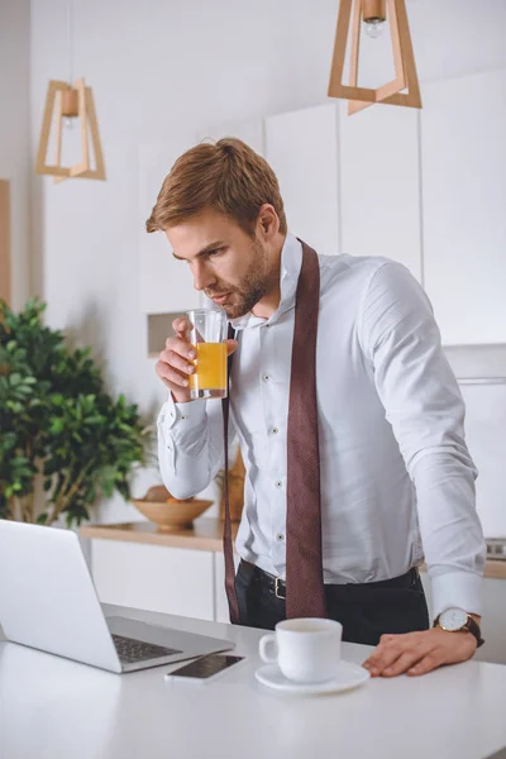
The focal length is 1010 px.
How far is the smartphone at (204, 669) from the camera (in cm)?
146.1
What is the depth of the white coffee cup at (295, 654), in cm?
131.4
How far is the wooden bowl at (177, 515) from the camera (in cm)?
400.4
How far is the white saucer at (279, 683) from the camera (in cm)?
132.7
